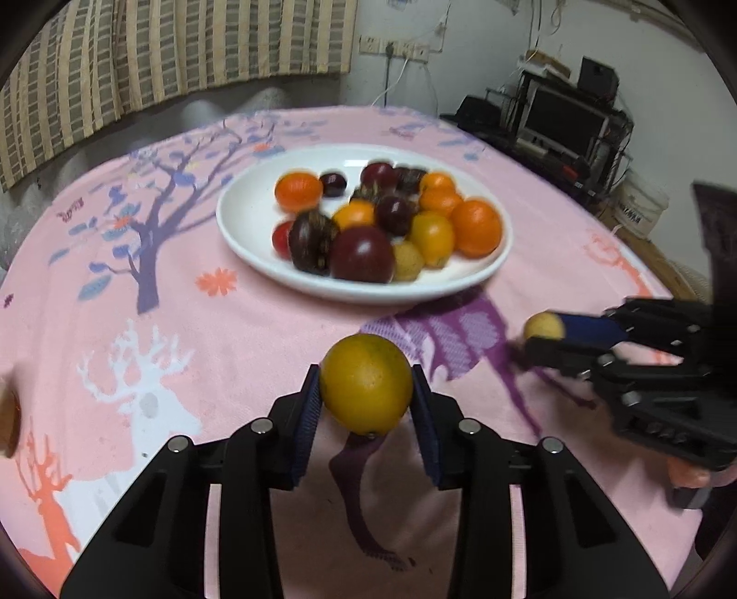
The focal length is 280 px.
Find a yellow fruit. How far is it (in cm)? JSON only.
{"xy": [364, 371], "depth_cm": 9.3}
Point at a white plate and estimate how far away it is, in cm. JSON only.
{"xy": [249, 213], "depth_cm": 22.9}
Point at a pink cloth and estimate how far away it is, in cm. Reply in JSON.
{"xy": [139, 333], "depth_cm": 14.9}
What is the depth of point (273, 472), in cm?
6.2
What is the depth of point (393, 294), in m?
0.147
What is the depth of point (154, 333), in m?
0.151
